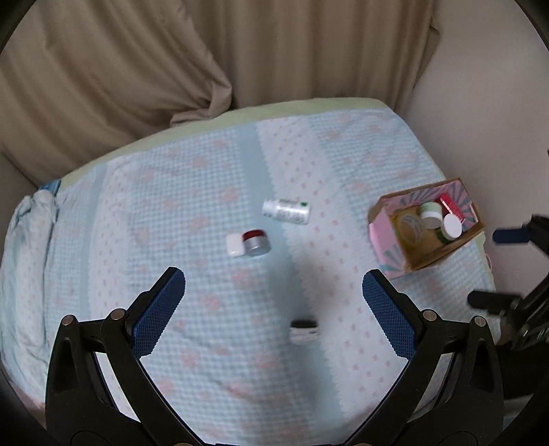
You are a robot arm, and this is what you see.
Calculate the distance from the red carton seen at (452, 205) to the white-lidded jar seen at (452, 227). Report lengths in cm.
~8.5 cm
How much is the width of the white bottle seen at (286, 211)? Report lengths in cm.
~5.4 cm
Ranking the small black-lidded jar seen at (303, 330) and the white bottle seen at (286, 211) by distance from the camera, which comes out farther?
the white bottle
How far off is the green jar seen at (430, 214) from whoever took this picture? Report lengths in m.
~0.429 m
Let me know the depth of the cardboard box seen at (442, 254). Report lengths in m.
~0.356 m
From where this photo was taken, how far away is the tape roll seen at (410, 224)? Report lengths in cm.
~47.6 cm
